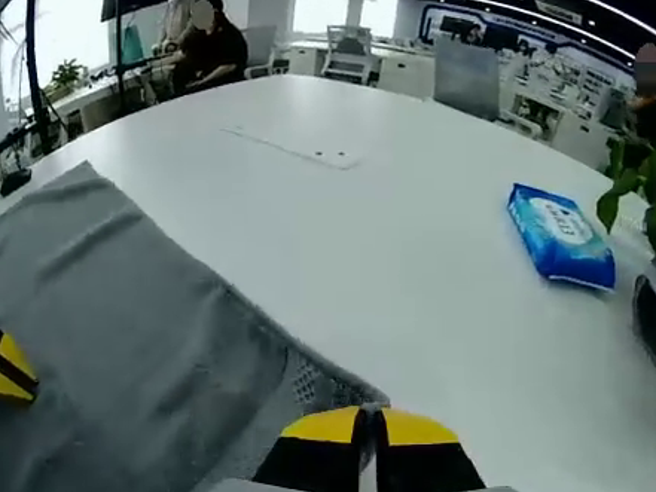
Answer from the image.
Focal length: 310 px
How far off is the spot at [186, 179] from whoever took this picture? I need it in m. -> Around 0.390 m.
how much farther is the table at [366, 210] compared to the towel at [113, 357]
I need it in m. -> Close to 0.160 m.
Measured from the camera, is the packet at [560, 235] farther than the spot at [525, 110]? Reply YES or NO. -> NO
